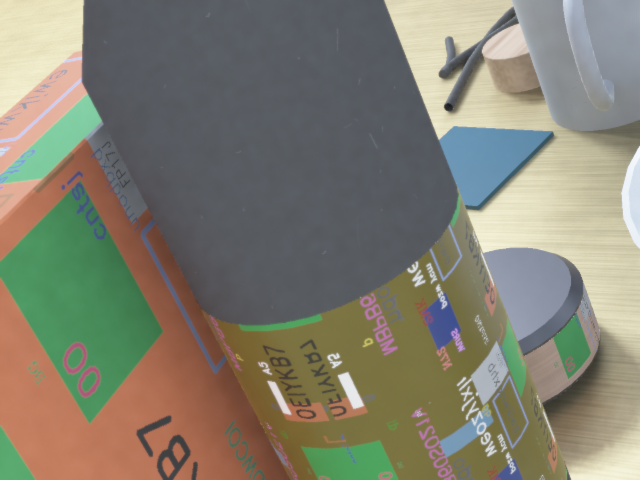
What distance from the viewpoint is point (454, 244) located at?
38.6 cm

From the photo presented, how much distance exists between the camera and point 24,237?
0.365m

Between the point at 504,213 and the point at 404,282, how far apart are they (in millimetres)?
327

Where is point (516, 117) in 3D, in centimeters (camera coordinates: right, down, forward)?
(11.6, -7.3, 77.8)

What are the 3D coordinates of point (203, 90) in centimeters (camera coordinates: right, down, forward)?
(-3.0, -3.8, 33.6)

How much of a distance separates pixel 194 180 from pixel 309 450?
100 millimetres

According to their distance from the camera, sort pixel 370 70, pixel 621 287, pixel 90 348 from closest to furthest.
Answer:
pixel 370 70, pixel 90 348, pixel 621 287

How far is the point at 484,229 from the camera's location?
26.95 inches

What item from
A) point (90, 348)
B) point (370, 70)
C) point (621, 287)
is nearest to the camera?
point (370, 70)

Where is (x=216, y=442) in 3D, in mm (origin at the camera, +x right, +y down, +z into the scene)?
(-34, 66, 429)

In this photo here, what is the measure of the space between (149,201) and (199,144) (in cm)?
3.7

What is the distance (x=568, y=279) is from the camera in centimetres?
55.4

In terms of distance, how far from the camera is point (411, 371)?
38.3 centimetres

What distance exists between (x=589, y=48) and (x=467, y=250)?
302mm

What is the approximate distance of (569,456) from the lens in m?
0.516

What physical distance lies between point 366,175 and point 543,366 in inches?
8.11

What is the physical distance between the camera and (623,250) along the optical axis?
0.620 m

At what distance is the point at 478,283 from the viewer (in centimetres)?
39.7

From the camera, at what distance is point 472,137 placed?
0.772 m

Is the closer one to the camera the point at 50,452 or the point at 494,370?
the point at 50,452

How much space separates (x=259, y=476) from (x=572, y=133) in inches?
14.14

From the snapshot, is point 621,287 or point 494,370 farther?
point 621,287

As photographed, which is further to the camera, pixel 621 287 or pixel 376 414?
pixel 621 287
